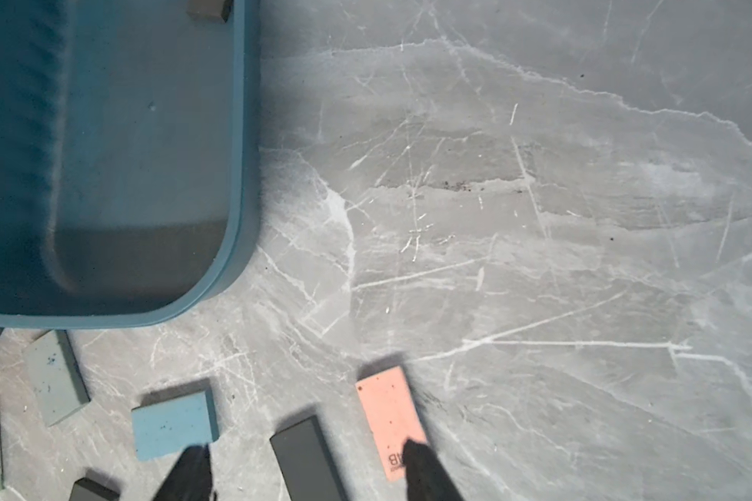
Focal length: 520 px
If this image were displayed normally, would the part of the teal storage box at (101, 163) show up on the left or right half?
left
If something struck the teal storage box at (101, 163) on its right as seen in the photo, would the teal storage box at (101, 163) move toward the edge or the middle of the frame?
the edge
